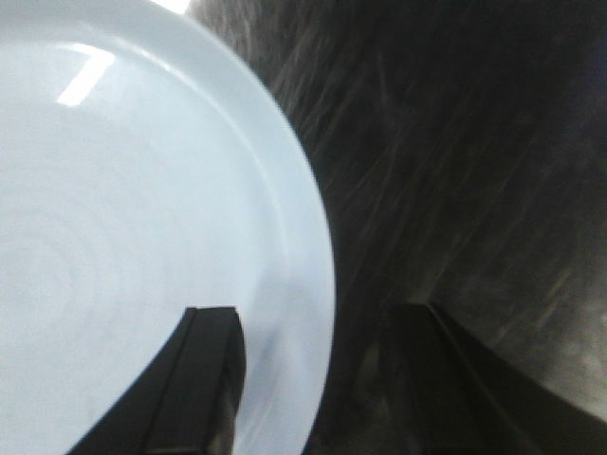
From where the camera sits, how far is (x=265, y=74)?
0.170 m

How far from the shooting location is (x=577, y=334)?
150mm

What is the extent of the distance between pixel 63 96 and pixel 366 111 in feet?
0.349

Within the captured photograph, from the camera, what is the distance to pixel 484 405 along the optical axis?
0.243 feet

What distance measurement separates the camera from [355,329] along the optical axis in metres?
0.154

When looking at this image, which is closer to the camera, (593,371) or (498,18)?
(593,371)

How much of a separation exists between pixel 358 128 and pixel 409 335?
9.0 centimetres

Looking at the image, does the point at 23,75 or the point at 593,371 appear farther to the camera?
the point at 23,75

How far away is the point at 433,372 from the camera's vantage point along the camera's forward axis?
0.084m

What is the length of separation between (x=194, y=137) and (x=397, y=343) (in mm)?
105

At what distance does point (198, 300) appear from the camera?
15.4 cm

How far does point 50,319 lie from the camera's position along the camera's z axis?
155mm

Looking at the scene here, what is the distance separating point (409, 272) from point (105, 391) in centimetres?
10.4

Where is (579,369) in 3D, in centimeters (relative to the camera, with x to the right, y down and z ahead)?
(8.5, 4.8, 14.8)

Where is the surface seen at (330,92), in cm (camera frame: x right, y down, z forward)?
(0.9, -4.3, 16.8)

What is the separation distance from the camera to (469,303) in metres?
0.154

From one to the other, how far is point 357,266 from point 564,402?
8.6 centimetres

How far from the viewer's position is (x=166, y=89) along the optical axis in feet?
0.548

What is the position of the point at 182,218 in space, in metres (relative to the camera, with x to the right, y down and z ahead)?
(-0.041, 0.002, 0.159)

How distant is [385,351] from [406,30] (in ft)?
0.394
